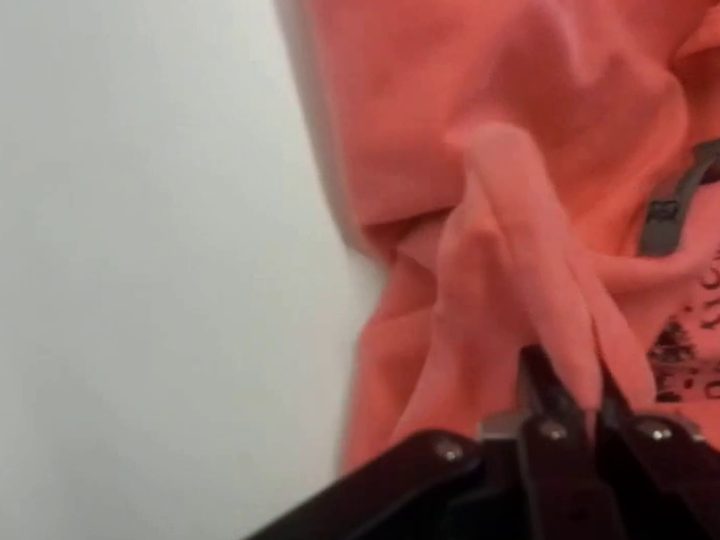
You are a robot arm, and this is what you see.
Is the gap between the camera and the coral sweatshirt at pixel (620, 136) smaller than 11 cm? no
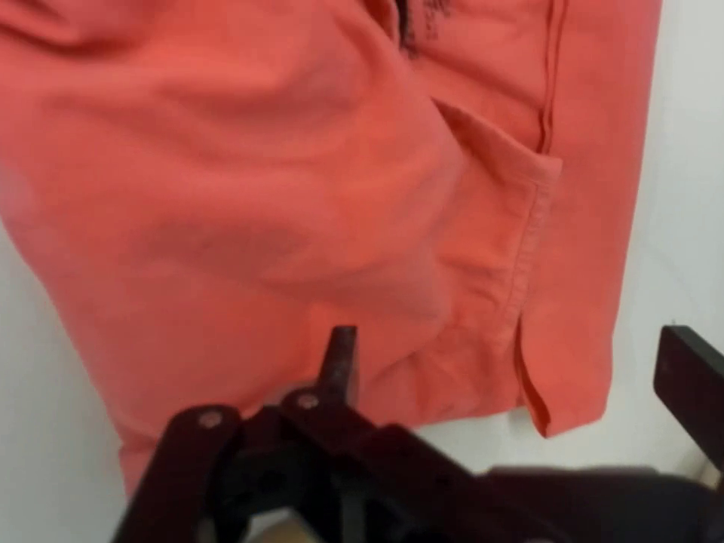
Is the gap between the camera and the spot at (709, 275) smaller than 66 cm? yes
